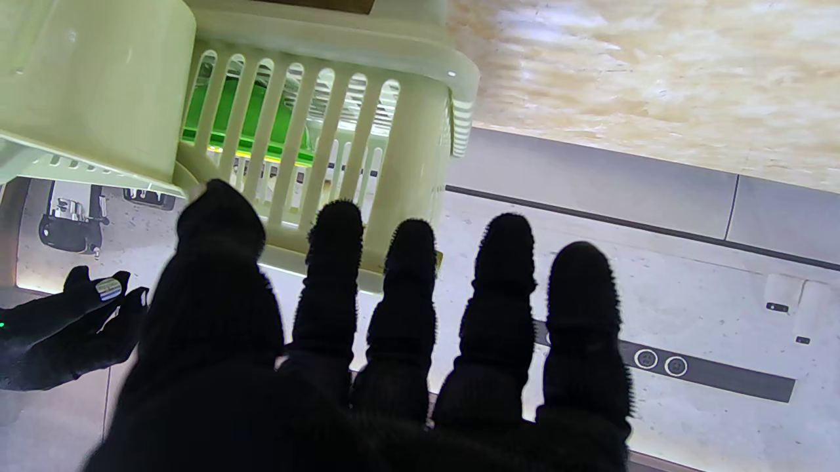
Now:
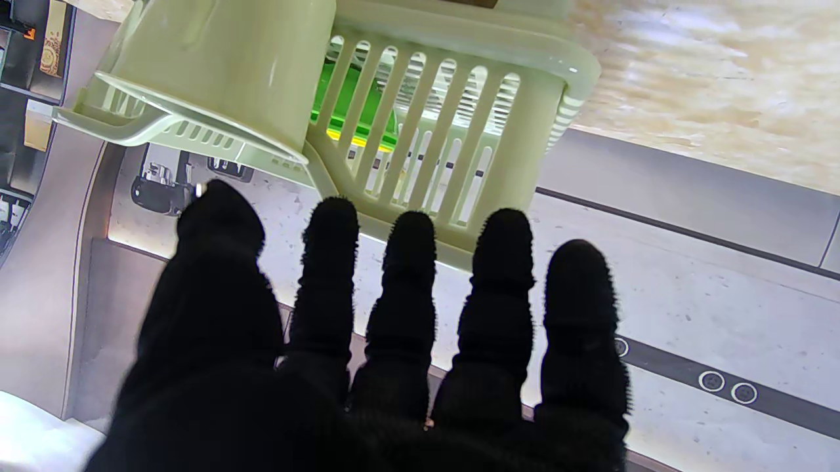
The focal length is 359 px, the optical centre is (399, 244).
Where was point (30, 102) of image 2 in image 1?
out of view
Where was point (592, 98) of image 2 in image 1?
[497, 99]
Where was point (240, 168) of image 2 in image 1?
[160, 196]
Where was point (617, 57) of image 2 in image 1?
[508, 57]
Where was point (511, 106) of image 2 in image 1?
[394, 111]
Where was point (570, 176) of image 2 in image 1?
[495, 176]
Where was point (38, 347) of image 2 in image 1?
out of view
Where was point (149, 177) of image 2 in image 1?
[59, 214]
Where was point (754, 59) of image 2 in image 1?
[627, 52]
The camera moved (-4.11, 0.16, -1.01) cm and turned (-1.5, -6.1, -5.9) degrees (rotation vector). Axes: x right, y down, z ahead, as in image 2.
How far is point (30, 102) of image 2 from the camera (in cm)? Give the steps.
Match in image 1: out of view, so can't triangulate
Depth by eye: about 80.2 cm
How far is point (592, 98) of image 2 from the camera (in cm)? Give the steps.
Match in image 1: (497, 99)
Lens distortion: small
Corrected for the turn = (497, 99) rotated by (1.5, 6.1, 5.9) degrees = (557, 96)
Parallax in x = 557 - 592 = -35 px
Pixels from centre = 557 - 399 = 158 px
Depth = (focal length * move right - pixels from centre * move ahead) / parallax = (359 * (-4.11) - 158 * (-1.01)) / (-35) = (-1475.49 - (-159.58)) / (-35) = -1315.91 / (-35) = 37.6 cm
